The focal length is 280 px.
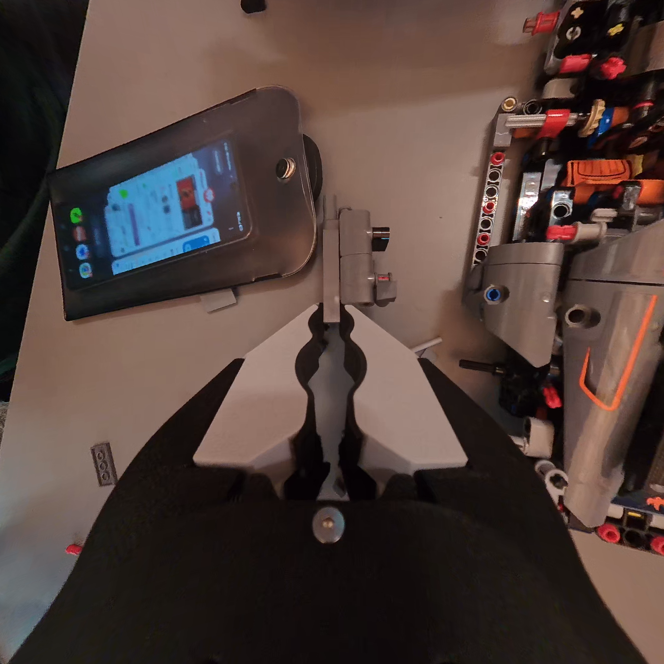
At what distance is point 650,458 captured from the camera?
0.08 meters

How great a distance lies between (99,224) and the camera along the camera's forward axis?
0.19m

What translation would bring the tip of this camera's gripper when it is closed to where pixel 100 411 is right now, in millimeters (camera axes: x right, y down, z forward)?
(-180, 76, 64)

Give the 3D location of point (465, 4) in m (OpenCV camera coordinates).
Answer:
(0.072, -0.175, 0.149)

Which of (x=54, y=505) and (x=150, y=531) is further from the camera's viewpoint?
(x=54, y=505)

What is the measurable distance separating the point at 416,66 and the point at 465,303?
0.14 meters

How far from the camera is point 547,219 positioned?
0.12m

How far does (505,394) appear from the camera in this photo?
133mm

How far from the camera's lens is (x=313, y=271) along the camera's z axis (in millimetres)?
173

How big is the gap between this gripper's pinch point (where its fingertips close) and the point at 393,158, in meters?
0.09

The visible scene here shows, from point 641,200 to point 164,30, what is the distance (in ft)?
0.97

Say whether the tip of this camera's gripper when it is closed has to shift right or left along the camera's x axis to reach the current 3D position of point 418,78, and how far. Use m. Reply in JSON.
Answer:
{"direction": "right", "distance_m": 0.048}

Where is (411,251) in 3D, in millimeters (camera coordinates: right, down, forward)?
(46, -46, 159)

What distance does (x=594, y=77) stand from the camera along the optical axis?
111mm

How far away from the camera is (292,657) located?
36 millimetres

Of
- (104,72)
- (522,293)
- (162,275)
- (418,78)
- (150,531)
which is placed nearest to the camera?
(150,531)

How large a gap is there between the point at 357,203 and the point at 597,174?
10.9 cm

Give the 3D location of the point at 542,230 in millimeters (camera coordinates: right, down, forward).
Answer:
(91, -44, 120)

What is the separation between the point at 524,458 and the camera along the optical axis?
0.07 m

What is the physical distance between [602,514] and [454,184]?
156mm

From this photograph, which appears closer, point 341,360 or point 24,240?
point 341,360

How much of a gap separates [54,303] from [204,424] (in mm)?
249

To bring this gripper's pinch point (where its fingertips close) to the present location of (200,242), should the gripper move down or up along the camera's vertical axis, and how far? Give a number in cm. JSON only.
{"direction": "up", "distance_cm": 4.1}

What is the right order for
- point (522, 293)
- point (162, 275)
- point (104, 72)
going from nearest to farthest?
1. point (522, 293)
2. point (162, 275)
3. point (104, 72)

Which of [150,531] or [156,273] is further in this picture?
[156,273]

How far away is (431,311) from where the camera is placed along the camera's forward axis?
157 mm

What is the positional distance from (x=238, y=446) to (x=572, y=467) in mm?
111
